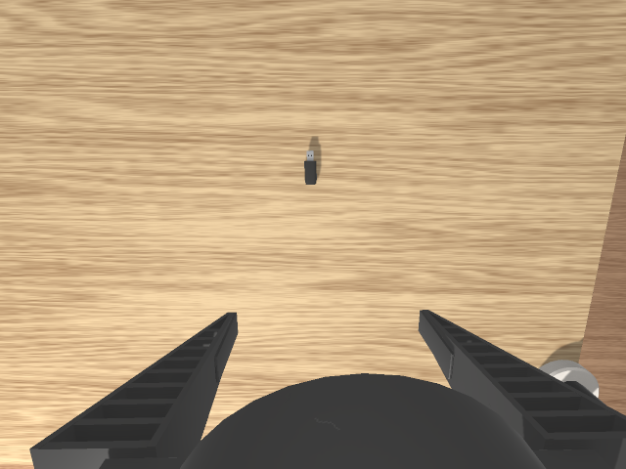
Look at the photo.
What is the distance between the camera and the spot at (485,190)? Answer: 41.7 cm
Tell me the distance from the camera to the plug seen at (310,169). Answer: 40.1 cm
Depth reading at the spot at (360,98)? Answer: 39.3 cm
I want to know how far the spot at (72,328) is from the camera. Answer: 46.4 cm
